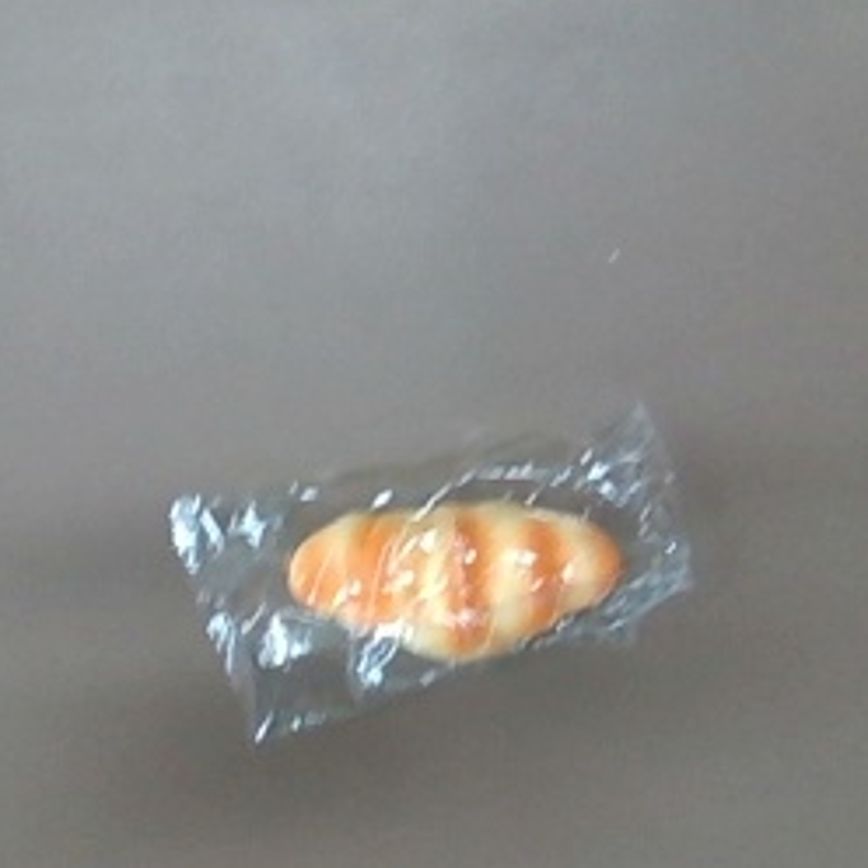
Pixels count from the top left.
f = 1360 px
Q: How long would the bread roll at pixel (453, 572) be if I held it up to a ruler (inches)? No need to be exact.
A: 5 in.
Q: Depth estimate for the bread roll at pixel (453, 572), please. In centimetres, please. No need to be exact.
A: The camera is 53 cm from the bread roll at pixel (453, 572).
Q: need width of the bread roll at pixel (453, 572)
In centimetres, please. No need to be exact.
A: It measures about 6 cm.
